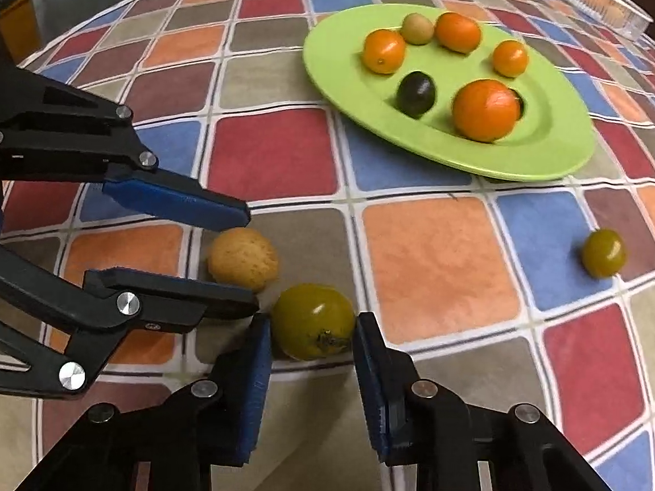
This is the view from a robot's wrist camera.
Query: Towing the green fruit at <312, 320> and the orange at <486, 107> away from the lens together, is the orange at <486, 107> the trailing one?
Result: No
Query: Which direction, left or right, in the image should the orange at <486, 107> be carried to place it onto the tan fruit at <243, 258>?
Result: Left
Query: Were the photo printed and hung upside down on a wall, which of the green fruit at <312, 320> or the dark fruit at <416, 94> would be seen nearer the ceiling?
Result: The green fruit
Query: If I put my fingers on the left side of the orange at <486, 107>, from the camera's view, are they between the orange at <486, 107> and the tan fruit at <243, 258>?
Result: Yes
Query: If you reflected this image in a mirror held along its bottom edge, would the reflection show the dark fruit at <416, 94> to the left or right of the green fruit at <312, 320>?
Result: Right
